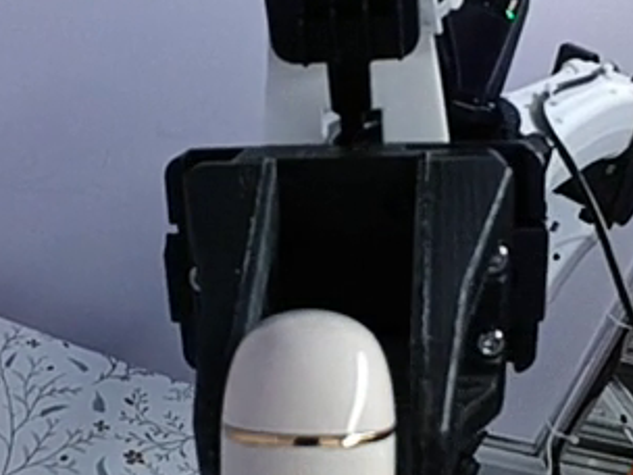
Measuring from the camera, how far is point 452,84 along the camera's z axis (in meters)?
0.24

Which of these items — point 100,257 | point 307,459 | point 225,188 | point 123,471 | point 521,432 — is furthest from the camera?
point 521,432

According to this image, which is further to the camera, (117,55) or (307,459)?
(117,55)

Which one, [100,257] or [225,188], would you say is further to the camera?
[100,257]

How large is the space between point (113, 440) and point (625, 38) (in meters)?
0.64

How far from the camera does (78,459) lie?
55.8 cm

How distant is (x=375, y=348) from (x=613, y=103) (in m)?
0.40

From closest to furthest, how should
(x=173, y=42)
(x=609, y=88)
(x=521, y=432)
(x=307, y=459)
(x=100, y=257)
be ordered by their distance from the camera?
(x=307, y=459)
(x=609, y=88)
(x=173, y=42)
(x=100, y=257)
(x=521, y=432)

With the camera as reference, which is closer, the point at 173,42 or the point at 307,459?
the point at 307,459

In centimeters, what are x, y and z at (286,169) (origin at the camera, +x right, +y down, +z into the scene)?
(-0.7, -1.6, 16.8)

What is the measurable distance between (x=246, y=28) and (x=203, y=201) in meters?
0.54

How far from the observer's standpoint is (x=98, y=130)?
0.69m

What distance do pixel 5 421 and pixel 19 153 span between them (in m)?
0.28

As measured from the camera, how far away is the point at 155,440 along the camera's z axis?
623 mm

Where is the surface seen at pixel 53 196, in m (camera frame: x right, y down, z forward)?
(-0.277, -0.040, 0.712)

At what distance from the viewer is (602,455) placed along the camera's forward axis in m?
0.88

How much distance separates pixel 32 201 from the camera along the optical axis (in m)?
0.71

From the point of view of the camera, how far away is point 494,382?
16.6cm

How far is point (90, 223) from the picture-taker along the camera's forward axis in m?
0.72

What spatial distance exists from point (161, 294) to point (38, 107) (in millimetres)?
237

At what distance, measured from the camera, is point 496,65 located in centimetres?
24.5

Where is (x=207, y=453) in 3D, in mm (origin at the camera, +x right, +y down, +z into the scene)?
(-17, 34, 109)
